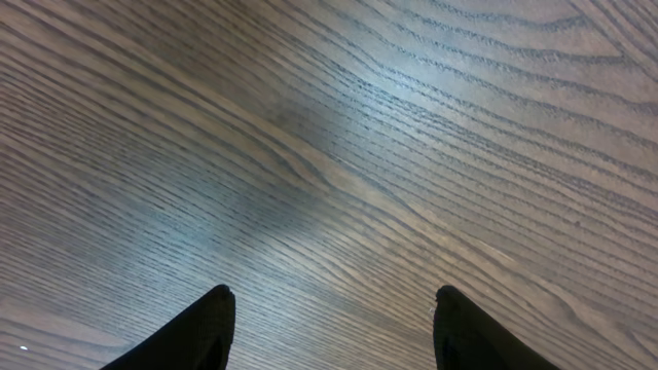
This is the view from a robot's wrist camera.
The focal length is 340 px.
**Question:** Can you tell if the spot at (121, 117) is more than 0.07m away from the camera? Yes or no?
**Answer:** Yes.

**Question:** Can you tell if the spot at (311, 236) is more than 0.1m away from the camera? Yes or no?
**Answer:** Yes.

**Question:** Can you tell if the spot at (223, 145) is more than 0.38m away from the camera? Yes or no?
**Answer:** No.

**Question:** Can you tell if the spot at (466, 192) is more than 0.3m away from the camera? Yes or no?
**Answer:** No.

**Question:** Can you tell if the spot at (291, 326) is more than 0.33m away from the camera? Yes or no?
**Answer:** No.

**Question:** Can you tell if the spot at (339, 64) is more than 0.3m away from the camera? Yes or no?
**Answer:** No.

